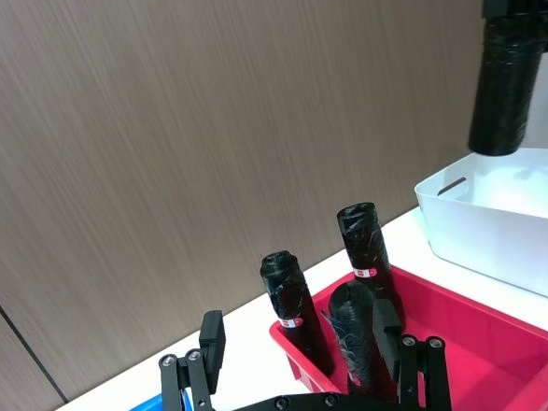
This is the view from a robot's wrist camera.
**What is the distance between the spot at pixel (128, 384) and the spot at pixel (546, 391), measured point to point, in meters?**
0.501 metres

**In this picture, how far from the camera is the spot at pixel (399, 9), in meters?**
0.634 metres

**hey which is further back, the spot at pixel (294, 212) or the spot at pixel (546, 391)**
The spot at pixel (294, 212)

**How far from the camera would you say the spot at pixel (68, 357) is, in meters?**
0.520 metres

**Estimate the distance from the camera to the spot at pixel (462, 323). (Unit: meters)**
0.392 metres

